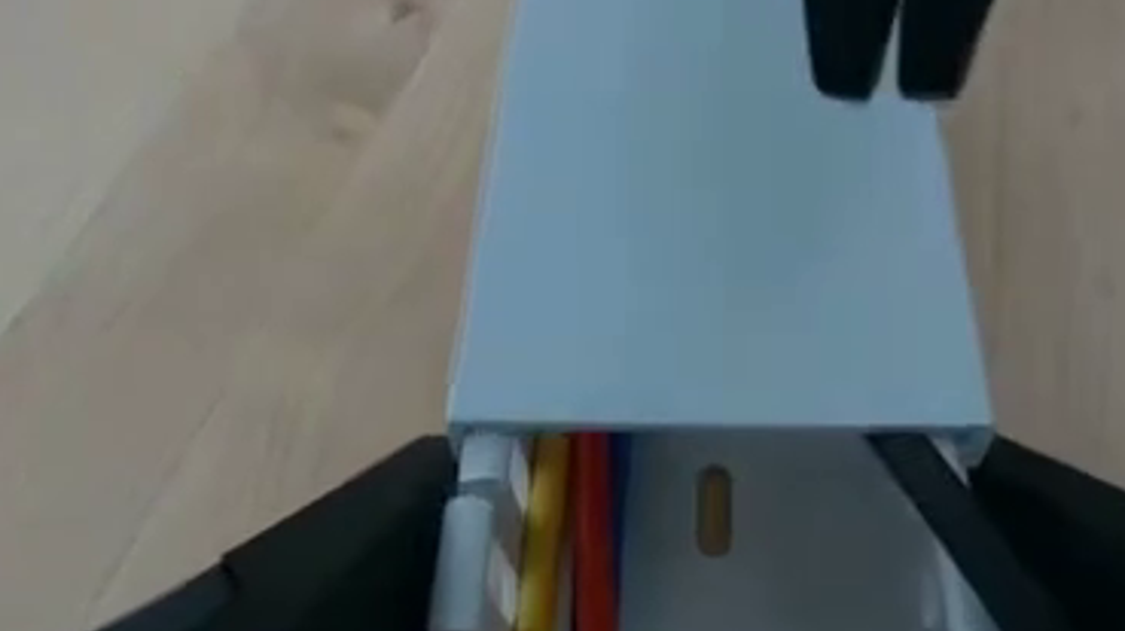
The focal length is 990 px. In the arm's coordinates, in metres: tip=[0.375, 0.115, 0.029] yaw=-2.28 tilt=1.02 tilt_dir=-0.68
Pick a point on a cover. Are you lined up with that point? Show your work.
Cover: pixel (714, 147)
Where the gripper would land if it went straight down: (724, 479)
Offset right in the image ≈ 0.001 m
Offset up in the image ≈ 0.027 m
Image right, in the arm's axes = (cos(yaw), sin(yaw)) = (cos(-2.28), sin(-2.28)) = (-0.651, -0.759)
Image up, in the arm's axes = (-sin(yaw), cos(yaw)) = (0.759, -0.651)
Move = offset right × image right + offset up × image up = 0.001 × (-0.651, -0.759) + 0.027 × (0.759, -0.651) = (0.020, -0.018) m
Goal = tip + move = (0.375, 0.115) + (0.020, -0.018) = (0.395, 0.097) m
Length of the move = √(0.020² + (-0.018)²) = 0.027 m
Lined up (within 0.02 m)? 0.027 ≥ 0.02, so no
